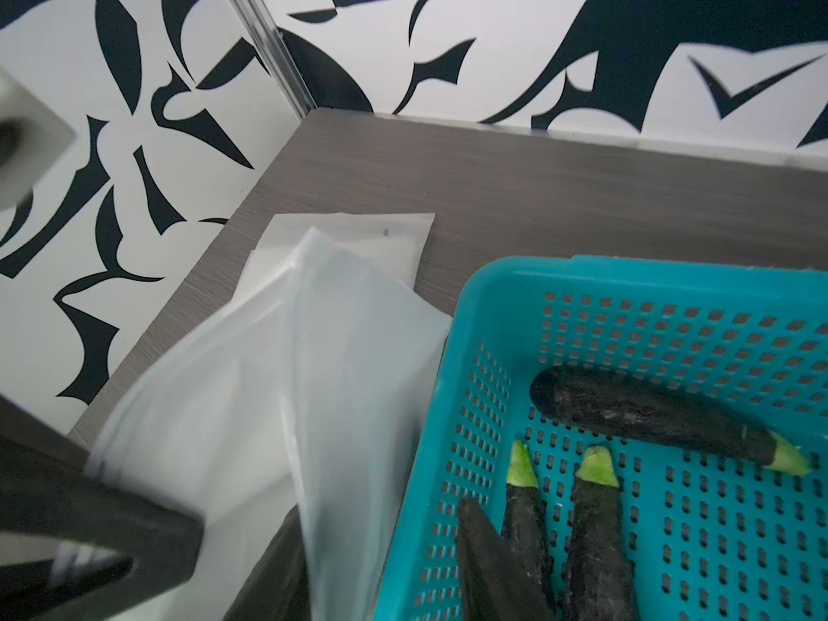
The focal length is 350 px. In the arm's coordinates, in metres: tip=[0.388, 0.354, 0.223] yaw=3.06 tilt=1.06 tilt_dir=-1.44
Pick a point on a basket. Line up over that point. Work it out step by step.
Basket: at (727, 302)
Spot straight below the gripper: (494, 532)
Offset right in the image ≈ 0.145 m
Offset up in the image ≈ 0.095 m
Image right, in the arm's axes = (cos(yaw), sin(yaw)) = (cos(3.06), sin(3.06)) = (-0.997, 0.082)
Image up, in the arm's axes = (-sin(yaw), cos(yaw)) = (-0.082, -0.997)
Move = offset right × image right + offset up × image up = 0.145 × (-0.997, 0.082) + 0.095 × (-0.082, -0.997) = (-0.152, -0.083) m
Target = tip + move = (0.388, 0.354) + (-0.152, -0.083) = (0.236, 0.271) m
Length of the move = √((-0.152)² + (-0.083)²) = 0.173 m
Lined up already (within 0.02 m)? 0.173 ≥ 0.02, so no
